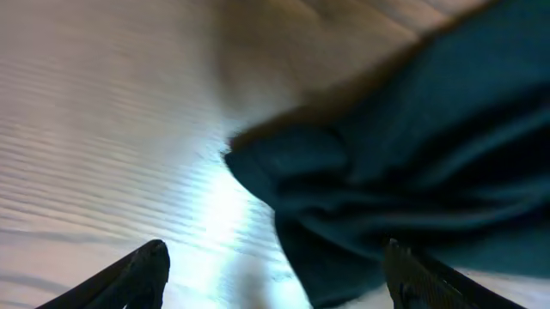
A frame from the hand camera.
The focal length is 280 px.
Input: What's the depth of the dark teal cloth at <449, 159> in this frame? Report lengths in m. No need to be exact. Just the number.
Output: 0.20
